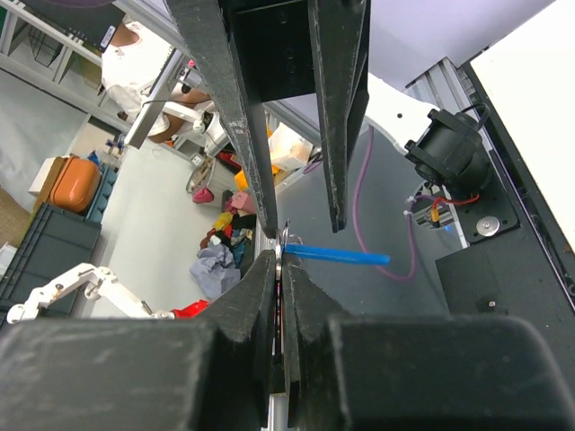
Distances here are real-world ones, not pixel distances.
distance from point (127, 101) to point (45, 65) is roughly 1.65 metres
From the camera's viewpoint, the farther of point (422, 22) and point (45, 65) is point (45, 65).
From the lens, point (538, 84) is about 0.51 metres away.
